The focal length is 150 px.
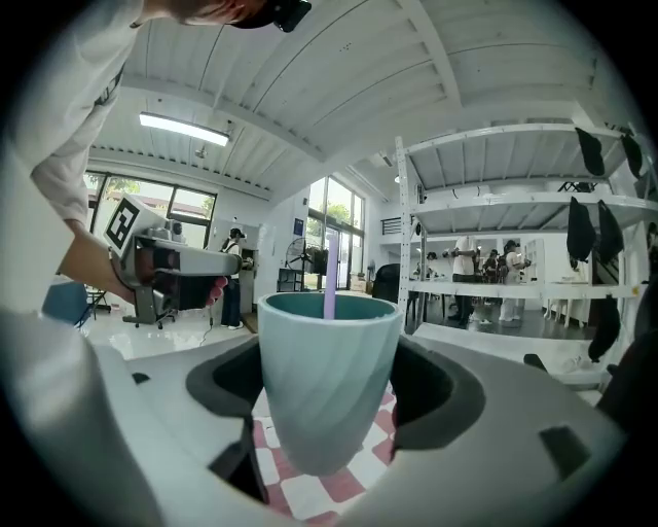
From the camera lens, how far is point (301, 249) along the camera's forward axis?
11.830 ft

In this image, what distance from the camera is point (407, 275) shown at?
0.757 metres

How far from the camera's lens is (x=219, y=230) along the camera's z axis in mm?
2428

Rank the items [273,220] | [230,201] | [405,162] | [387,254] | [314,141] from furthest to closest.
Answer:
[387,254]
[273,220]
[230,201]
[314,141]
[405,162]

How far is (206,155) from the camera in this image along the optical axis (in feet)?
5.033

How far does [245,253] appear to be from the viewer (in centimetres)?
279.5

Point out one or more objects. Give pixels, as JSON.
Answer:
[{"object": "cup", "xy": [327, 370]}]

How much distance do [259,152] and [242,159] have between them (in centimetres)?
39.1

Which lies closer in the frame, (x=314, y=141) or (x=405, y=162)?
(x=405, y=162)

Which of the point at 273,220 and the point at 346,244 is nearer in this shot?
the point at 273,220

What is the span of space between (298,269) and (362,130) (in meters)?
2.952

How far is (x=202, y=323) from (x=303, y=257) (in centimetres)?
221.3

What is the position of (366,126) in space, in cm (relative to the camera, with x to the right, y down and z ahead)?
(46.5, -168.1, 153.7)

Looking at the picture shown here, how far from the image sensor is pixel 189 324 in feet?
6.193

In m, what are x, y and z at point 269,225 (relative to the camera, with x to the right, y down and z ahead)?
(-1.327, -0.789, 3.294)

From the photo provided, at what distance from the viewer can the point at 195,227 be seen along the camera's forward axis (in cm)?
262.8

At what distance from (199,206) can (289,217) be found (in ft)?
7.013

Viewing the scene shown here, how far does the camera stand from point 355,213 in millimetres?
5762
